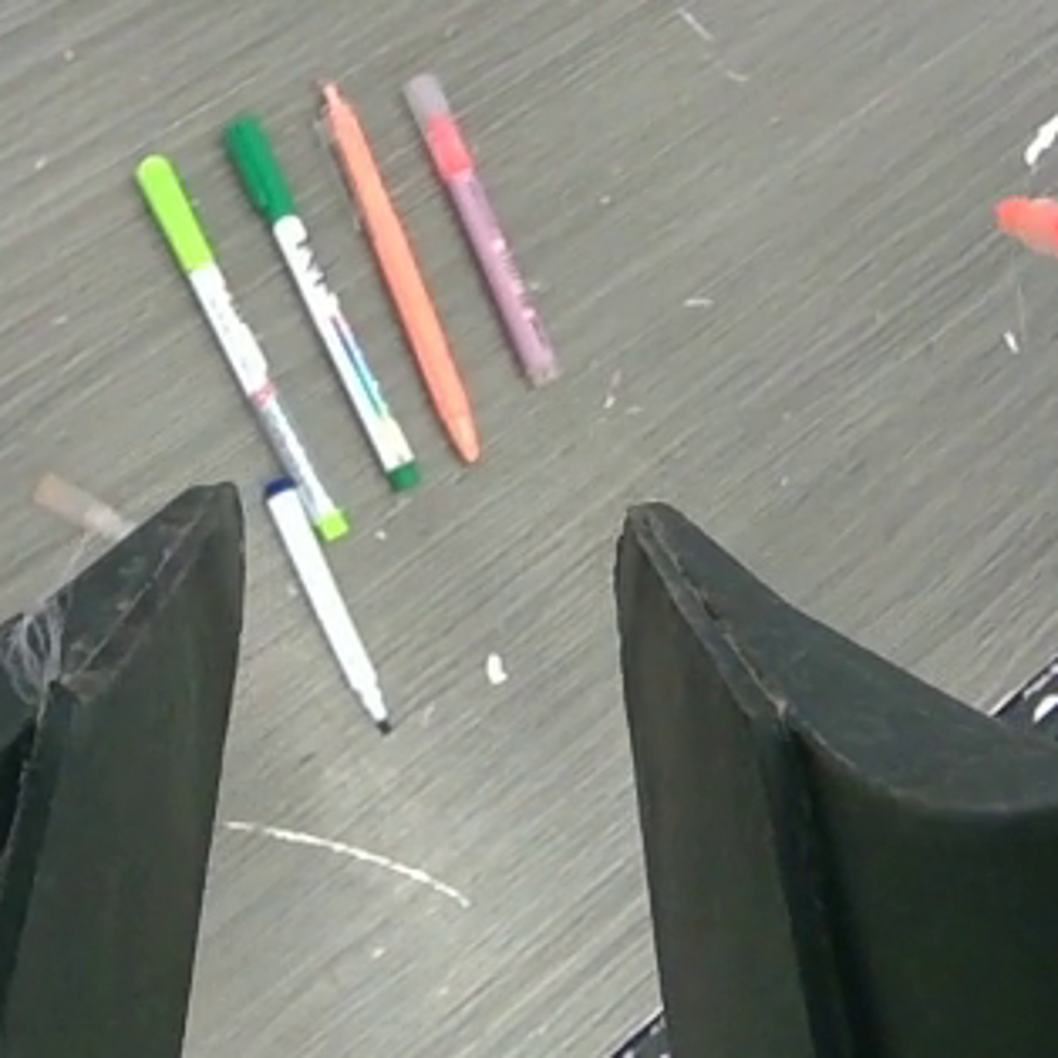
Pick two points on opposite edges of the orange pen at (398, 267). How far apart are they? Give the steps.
Physical span ≈ 14.2 cm
Edge pixels: (328, 84), (472, 458)
Span in pixels = sqrt((472 - 328)^2 + (458 - 84)^2) = 401 px
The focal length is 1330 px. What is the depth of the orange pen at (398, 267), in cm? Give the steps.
Distance = focal length * physical span / span in pixels = 1330 * 14.2 / 401 = 47.1 cm
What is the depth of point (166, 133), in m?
0.462
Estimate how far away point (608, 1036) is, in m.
0.405
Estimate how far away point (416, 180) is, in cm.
47.3
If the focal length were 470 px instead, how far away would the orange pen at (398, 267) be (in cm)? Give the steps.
Distance = focal length * physical span / span in pixels = 470 * 14.2 / 401 = 16.6 cm
